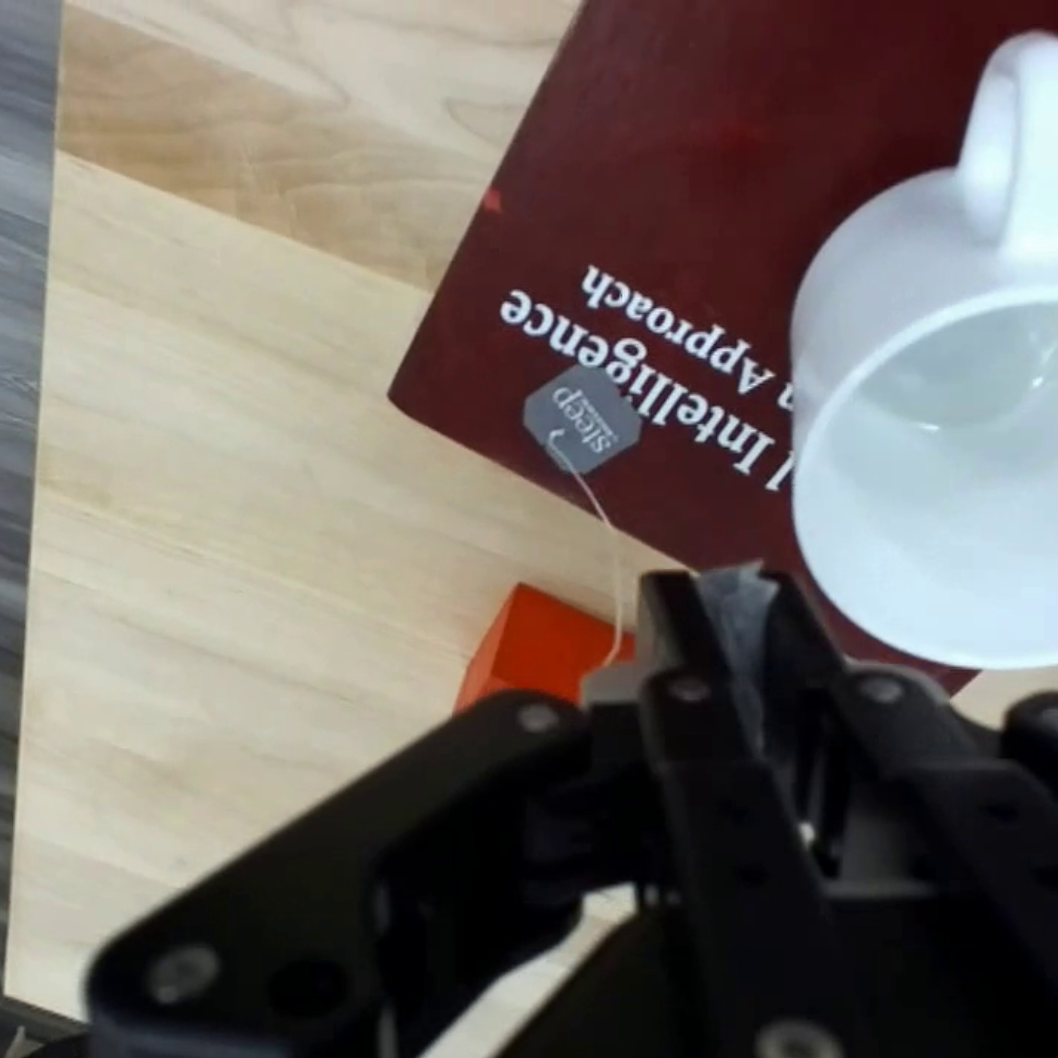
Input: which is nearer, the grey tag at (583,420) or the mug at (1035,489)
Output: The mug, it seems.
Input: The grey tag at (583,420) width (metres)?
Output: Close to 0.026 metres.
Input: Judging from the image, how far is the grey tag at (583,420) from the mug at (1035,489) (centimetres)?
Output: Around 11.5 centimetres, point to point.
